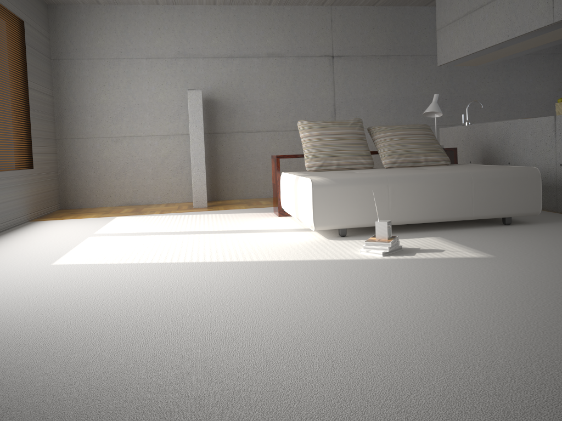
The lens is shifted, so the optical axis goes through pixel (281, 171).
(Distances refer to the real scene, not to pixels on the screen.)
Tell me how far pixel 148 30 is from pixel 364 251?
223 inches

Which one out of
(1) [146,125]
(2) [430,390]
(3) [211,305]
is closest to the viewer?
(2) [430,390]

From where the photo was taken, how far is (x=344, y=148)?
5.43 meters

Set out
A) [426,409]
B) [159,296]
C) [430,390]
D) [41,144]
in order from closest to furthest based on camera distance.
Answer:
[426,409] < [430,390] < [159,296] < [41,144]

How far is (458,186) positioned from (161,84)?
5.10 meters

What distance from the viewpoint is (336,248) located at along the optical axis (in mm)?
3716

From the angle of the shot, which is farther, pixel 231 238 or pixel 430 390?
pixel 231 238

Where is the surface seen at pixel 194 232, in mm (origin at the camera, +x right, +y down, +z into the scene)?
(-852, 598, 4754)

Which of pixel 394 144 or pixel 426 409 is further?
pixel 394 144

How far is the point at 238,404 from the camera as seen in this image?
4.84 ft

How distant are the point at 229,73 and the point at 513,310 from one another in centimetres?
636

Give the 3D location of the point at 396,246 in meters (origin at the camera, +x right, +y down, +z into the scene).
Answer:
(0.84, 0.55, 3.53)

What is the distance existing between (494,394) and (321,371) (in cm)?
54

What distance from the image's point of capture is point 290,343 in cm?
193

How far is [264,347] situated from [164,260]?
1819 mm

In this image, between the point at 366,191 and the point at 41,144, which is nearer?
the point at 366,191

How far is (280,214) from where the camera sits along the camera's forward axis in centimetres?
563

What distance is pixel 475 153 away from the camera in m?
6.54

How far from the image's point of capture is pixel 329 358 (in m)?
1.77

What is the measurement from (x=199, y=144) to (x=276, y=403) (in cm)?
563

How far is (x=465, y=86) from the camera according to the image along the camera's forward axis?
8.50 m

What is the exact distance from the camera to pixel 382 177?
164 inches

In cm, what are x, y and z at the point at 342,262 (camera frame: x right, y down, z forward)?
(41, 61, 325)
